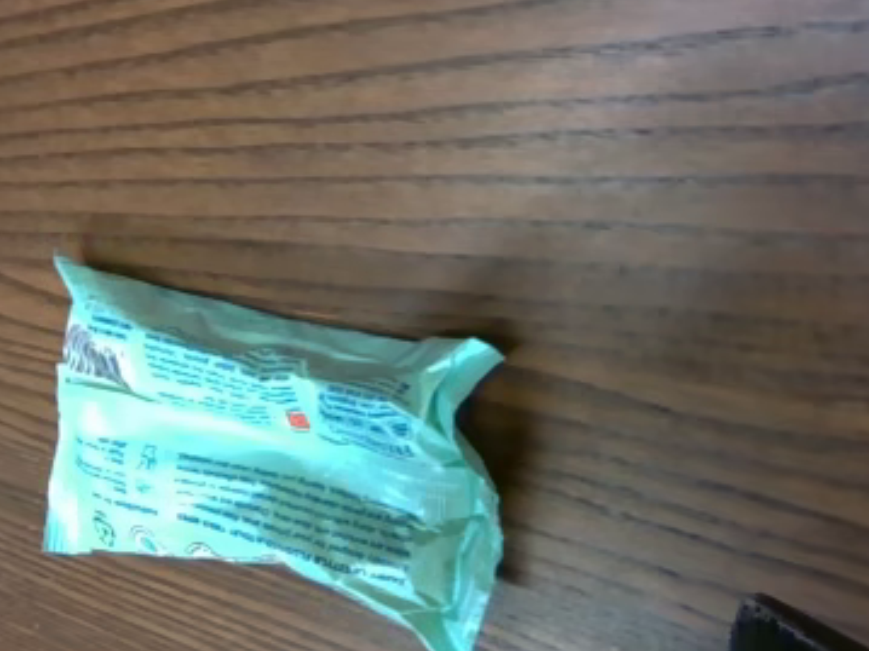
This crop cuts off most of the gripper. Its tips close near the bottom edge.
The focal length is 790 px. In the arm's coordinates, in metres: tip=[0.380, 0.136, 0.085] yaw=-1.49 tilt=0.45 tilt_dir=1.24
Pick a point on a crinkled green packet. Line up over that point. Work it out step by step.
Crinkled green packet: at (265, 446)
Spot straight below the gripper: (512, 408)
Offset right in the image ≈ -0.053 m
Offset up in the image ≈ -0.011 m
Image right, in the arm's axes = (cos(yaw), sin(yaw)) = (cos(-1.49), sin(-1.49)) = (0.081, -0.997)
Image up, in the arm's axes = (-sin(yaw), cos(yaw)) = (0.997, 0.081)
Move = offset right · image right + offset up · image up = -0.053 · (0.081, -0.997) + (-0.011) · (0.997, 0.081) = (-0.015, 0.052) m
Target = tip + move = (0.380, 0.136) + (-0.015, 0.052) = (0.365, 0.188) m
Length of the move = √((-0.015)² + 0.052²) = 0.054 m
Lined up before moving (within 0.02 m)? 0.054 ≥ 0.02, so no
